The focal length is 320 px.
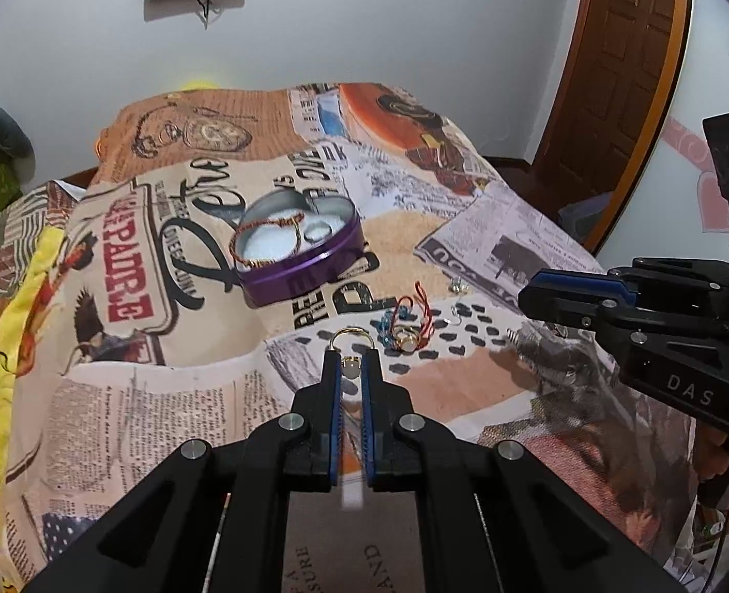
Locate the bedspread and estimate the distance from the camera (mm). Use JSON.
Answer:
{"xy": [198, 361], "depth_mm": 190}

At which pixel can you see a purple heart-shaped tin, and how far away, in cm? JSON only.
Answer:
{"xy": [301, 268], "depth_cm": 21.2}

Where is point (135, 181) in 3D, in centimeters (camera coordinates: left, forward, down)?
(32.9, 34.8, -16.1)

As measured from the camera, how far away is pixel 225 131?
475 millimetres

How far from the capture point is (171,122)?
0.428 metres

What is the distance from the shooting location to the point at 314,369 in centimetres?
16.9

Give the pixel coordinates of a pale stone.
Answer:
(352, 369)

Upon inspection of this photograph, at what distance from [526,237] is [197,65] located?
1346mm

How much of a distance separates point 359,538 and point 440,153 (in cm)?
62.0

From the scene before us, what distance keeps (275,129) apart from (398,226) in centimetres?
44.9

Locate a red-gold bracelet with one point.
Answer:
(265, 237)

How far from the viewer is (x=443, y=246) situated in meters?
0.266

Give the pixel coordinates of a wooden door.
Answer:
[611, 76]

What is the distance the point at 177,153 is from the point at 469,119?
67.51 inches

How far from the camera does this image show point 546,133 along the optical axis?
1.685m

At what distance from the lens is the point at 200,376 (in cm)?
18.1

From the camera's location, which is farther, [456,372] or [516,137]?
[516,137]

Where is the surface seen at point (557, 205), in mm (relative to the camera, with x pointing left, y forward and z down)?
(-1241, 1701, -564)

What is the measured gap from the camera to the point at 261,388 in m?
0.165

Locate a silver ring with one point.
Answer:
[319,230]

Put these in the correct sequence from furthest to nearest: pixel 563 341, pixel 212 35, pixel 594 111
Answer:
1. pixel 594 111
2. pixel 212 35
3. pixel 563 341

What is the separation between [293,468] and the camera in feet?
0.224

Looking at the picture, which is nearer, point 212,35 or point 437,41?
point 212,35
